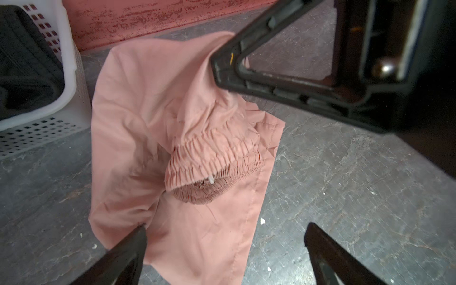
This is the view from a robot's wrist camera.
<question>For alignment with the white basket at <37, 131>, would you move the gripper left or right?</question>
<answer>Looks like left.</answer>
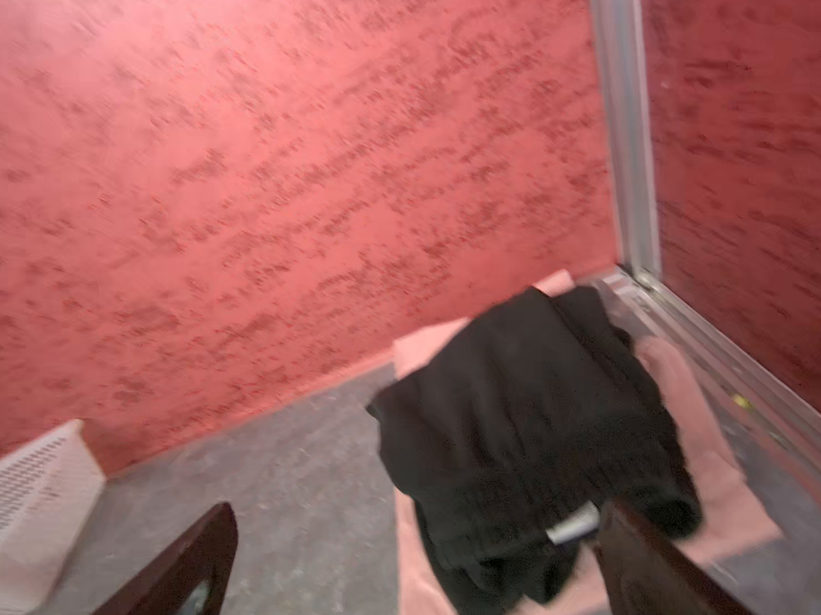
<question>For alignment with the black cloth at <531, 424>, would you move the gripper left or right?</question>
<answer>Looks like right.</answer>
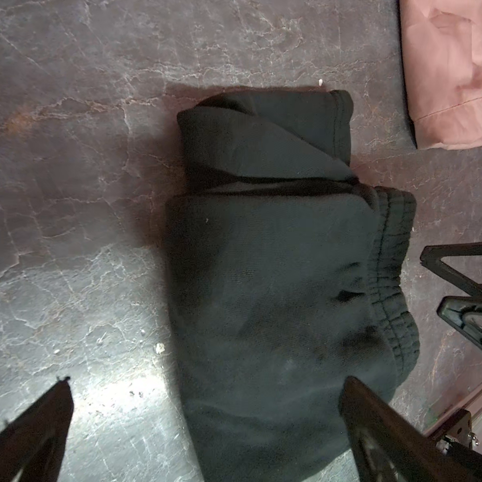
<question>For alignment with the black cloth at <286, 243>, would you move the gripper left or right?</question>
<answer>Looks like right.</answer>
